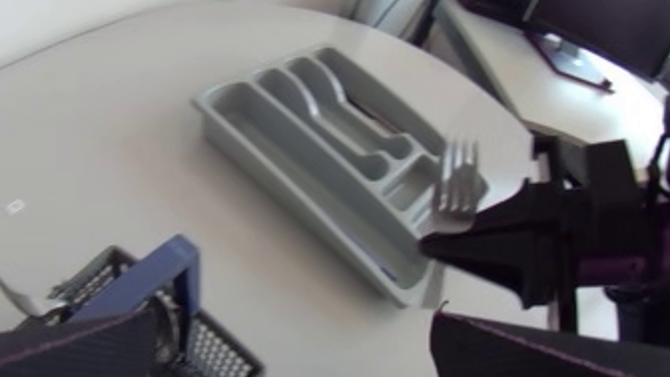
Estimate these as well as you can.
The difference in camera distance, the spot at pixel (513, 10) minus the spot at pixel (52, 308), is one hundred centimetres.
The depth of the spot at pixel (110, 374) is seven centimetres.
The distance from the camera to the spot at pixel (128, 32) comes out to sixty-eight centimetres.
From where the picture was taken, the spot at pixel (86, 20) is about sixty-five centimetres away.
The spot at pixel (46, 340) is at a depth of six centimetres.
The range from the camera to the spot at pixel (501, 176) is seventy-four centimetres.
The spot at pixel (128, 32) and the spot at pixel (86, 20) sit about eight centimetres from each other.
